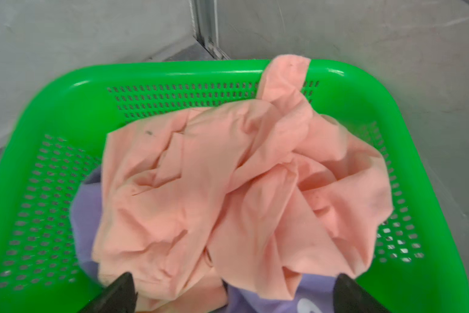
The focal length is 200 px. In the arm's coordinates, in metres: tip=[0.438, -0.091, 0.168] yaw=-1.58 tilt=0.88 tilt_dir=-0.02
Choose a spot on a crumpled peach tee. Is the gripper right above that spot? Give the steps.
Crumpled peach tee: pixel (208, 185)
Where the gripper would land: (232, 274)
Gap right in the image ≈ -0.022 m
Gap up in the image ≈ 0.071 m
Image right, in the arm's axes = (cos(yaw), sin(yaw)) = (cos(-1.58), sin(-1.58)) = (-0.009, -1.000)
Image up, in the arm's axes = (-sin(yaw), cos(yaw)) = (1.000, -0.009)
Move = gap right × image right + gap up × image up = -0.022 × (-0.009, -1.000) + 0.071 × (1.000, -0.009) = (0.071, 0.021) m
New position = tip + move = (0.438, -0.091) + (0.071, 0.021) = (0.509, -0.070) m
Distance to move = √(0.071² + 0.021²) = 0.074 m
Lined up (within 0.02 m)? 0.074 ≥ 0.02, so no
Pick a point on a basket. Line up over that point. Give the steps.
Basket: pixel (152, 70)
Where the gripper would land: (232, 274)
Gap right in the image ≈ -0.085 m
Gap up in the image ≈ 0.182 m
Image right, in the arm's axes = (cos(yaw), sin(yaw)) = (cos(-1.58), sin(-1.58)) = (-0.009, -1.000)
Image up, in the arm's axes = (-sin(yaw), cos(yaw)) = (1.000, -0.009)
Move = gap right × image right + gap up × image up = -0.085 × (-0.009, -1.000) + 0.182 × (1.000, -0.009) = (0.183, 0.083) m
New position = tip + move = (0.438, -0.091) + (0.183, 0.083) = (0.621, -0.008) m
Distance to move = √(0.183² + 0.083²) = 0.201 m
Lined up before the move (within 0.02 m)? 0.201 ≥ 0.02, so no
